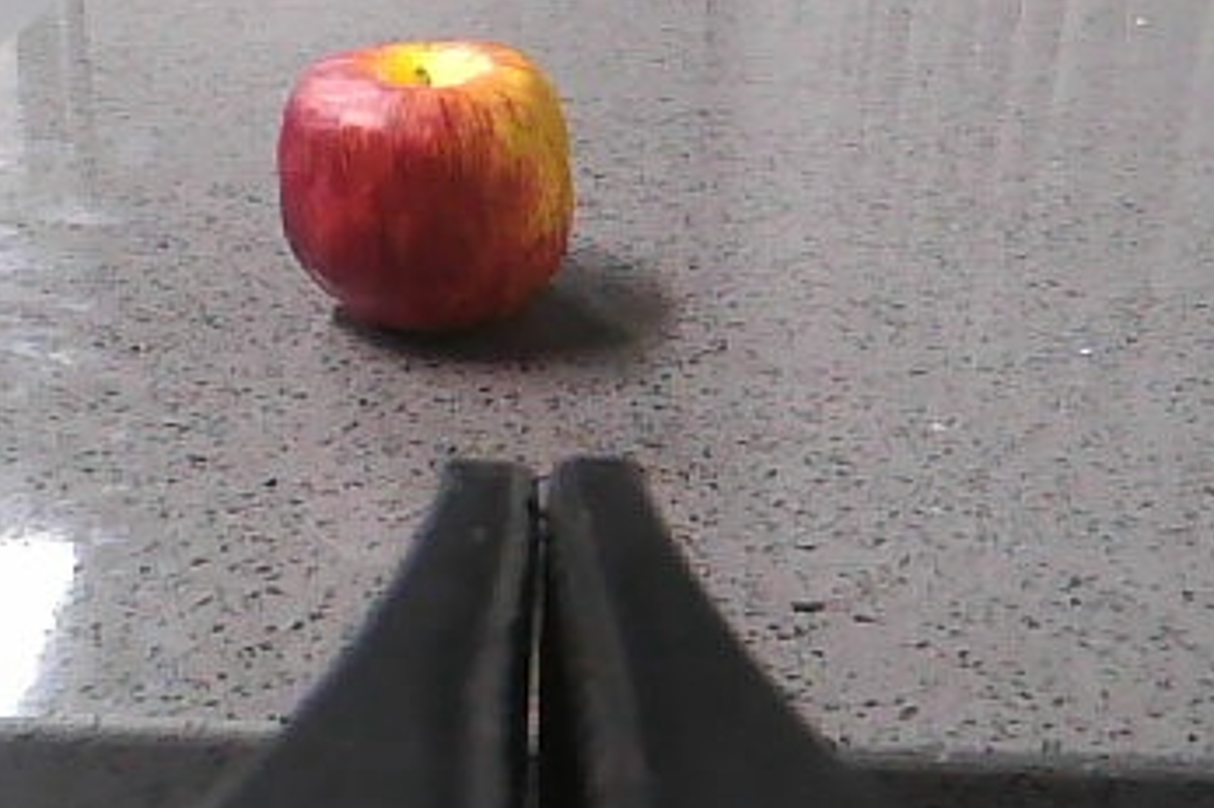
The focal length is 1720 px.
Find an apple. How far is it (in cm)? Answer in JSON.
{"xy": [428, 187], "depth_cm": 38.9}
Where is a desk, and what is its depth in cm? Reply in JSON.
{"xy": [1110, 246], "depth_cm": 48.0}
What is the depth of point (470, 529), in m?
0.11
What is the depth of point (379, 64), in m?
0.42
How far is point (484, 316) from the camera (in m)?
0.41
